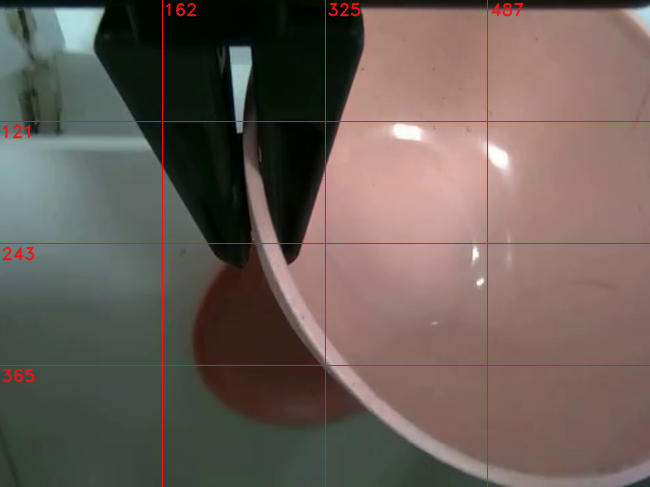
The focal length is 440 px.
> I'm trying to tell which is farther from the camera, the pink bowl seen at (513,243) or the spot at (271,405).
spot at (271,405)
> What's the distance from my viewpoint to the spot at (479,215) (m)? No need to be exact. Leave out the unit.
0.18
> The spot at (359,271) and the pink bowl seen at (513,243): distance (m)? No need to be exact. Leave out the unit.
0.07
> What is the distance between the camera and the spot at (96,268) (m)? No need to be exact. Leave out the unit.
0.23
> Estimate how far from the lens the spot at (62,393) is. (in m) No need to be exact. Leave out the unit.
0.25
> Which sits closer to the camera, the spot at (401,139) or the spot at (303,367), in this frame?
spot at (401,139)
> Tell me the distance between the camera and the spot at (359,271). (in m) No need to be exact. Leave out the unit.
0.16
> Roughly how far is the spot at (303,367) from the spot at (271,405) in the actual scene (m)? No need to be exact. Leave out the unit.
0.03
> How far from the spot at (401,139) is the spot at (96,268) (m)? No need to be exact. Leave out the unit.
0.17
